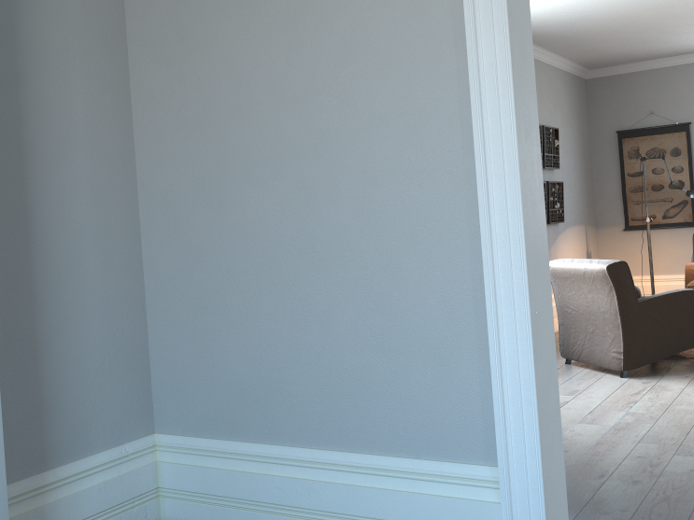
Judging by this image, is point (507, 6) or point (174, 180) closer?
point (507, 6)

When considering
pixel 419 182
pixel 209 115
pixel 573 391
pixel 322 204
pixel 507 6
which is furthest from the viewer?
pixel 573 391

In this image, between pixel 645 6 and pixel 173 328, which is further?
pixel 645 6

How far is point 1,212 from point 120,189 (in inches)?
22.6

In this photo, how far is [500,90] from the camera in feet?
8.49

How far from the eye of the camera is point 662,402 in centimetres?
490

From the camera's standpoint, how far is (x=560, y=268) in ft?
20.0

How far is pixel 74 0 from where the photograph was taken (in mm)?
3193

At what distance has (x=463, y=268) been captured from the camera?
8.91ft

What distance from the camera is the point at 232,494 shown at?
3.24m

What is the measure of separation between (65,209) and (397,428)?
1485mm

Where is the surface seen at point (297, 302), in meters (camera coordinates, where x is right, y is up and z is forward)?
(-0.18, -0.15, 3.07)

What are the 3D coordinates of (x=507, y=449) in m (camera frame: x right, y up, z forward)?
(0.51, -0.60, 2.65)

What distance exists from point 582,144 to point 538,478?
724cm

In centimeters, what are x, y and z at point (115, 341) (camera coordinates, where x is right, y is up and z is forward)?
(-93, -32, 332)

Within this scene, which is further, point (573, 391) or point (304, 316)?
point (573, 391)

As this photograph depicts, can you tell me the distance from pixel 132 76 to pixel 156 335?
1091 mm

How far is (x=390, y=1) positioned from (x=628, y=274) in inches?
137

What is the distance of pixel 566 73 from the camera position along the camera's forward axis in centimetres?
891

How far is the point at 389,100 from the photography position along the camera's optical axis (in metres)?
2.81

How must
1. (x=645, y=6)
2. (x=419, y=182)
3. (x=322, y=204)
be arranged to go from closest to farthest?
(x=419, y=182)
(x=322, y=204)
(x=645, y=6)

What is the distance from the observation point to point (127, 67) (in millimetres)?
3425

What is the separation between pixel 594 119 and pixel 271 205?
7309 mm
